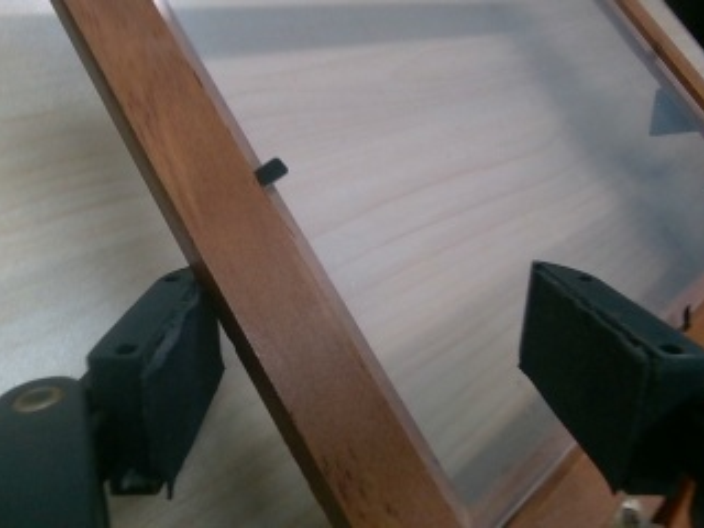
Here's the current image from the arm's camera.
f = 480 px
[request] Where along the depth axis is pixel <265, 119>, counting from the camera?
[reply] About 16.4 centimetres.
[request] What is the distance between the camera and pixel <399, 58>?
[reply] About 21.8 centimetres.
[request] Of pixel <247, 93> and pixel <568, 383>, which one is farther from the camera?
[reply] Pixel <247, 93>.
